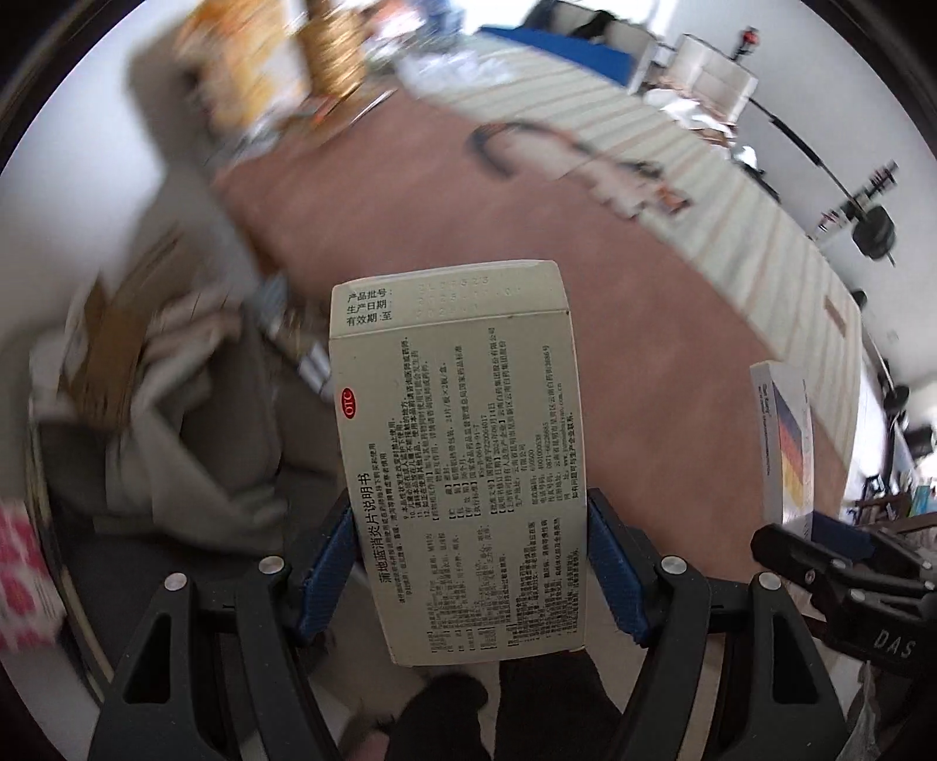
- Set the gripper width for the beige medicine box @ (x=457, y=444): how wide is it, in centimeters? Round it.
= 7
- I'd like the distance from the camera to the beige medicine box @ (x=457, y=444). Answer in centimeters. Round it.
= 10
